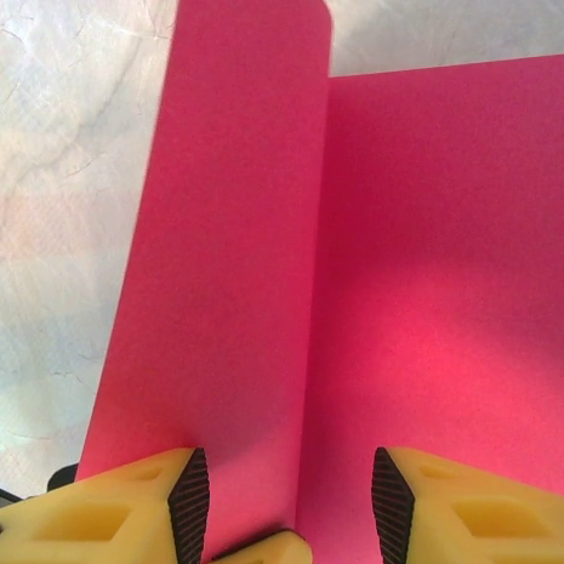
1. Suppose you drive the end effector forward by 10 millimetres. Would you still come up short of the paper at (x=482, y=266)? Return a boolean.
True
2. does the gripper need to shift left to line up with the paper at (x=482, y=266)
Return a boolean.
False
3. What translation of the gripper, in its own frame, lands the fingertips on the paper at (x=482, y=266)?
Right: 45 millimetres; up: 29 millimetres; forward: 34 millimetres
